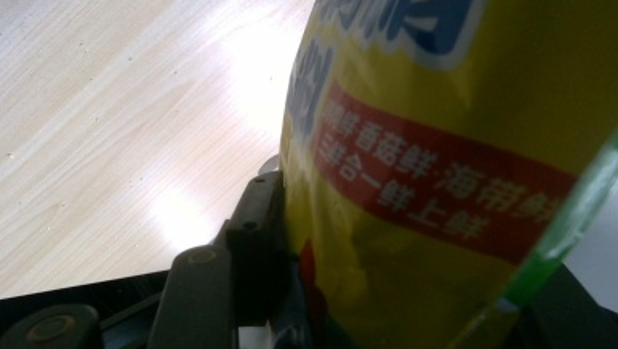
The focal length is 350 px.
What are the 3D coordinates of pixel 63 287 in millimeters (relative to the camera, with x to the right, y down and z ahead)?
(-218, 101, 310)

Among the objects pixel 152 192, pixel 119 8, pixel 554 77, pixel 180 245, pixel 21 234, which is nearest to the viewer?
pixel 554 77

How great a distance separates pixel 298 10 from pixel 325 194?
26.6cm

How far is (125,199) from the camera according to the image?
11.44 inches

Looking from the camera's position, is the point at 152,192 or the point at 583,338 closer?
the point at 583,338

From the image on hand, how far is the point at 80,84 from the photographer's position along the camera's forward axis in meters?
0.20

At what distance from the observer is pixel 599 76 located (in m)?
0.04

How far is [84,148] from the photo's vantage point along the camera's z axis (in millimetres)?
226

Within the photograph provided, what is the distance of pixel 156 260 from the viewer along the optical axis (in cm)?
39.9

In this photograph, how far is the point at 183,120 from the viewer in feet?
0.91

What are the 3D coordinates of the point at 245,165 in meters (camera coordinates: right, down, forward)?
(-0.072, -0.010, 0.398)

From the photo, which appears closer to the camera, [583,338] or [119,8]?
[583,338]

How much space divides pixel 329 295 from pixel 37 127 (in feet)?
0.69

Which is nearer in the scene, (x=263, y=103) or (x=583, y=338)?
(x=583, y=338)

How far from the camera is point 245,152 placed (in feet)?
1.25

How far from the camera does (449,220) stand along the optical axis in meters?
0.05

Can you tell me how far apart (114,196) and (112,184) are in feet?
0.05

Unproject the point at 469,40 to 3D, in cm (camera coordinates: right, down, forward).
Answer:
(2.0, -1.6, 4.2)

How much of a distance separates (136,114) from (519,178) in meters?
0.25

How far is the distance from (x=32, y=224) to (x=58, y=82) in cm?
11.3

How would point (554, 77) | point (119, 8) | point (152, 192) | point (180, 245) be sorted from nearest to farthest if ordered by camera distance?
1. point (554, 77)
2. point (119, 8)
3. point (152, 192)
4. point (180, 245)

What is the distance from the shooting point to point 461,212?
1.92 inches

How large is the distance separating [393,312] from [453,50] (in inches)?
1.61
